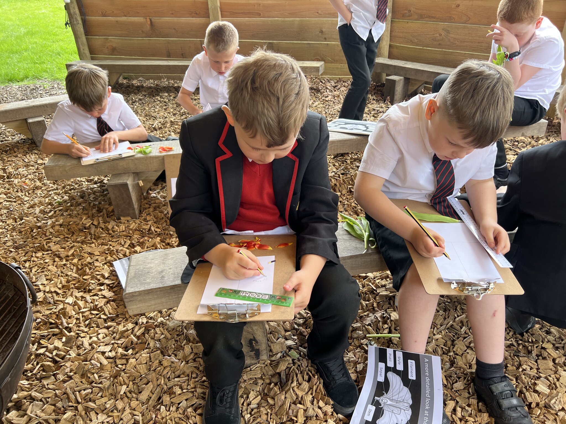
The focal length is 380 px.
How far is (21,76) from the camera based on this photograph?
5.25m

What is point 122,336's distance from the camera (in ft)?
5.28

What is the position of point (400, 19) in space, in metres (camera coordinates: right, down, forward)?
(1.29, -2.12, 4.16)

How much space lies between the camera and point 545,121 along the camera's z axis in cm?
260

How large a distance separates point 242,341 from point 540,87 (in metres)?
2.34

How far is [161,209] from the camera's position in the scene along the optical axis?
244 cm

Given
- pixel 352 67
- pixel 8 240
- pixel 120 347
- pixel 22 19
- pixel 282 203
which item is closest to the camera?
pixel 282 203

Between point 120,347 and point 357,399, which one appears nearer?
point 357,399

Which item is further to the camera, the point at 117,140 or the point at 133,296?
the point at 117,140

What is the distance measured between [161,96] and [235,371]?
3.88 metres

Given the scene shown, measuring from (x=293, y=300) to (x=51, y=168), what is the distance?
177cm

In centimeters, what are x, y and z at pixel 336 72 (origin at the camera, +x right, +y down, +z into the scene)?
(65, -170, 461)

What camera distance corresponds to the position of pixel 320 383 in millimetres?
1403

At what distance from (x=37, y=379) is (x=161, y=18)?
4369 mm

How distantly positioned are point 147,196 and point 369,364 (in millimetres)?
1847

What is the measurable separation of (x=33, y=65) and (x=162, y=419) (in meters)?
6.16

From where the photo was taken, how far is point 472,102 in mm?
1146

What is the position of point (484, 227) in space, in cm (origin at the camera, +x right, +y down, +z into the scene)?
(73, 5, 137)

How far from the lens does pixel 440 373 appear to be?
4.25 ft

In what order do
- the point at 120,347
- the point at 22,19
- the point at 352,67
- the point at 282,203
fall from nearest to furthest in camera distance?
the point at 282,203 < the point at 120,347 < the point at 352,67 < the point at 22,19

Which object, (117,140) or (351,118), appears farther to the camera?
(351,118)

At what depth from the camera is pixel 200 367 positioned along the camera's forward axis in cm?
147

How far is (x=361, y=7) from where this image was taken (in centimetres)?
299
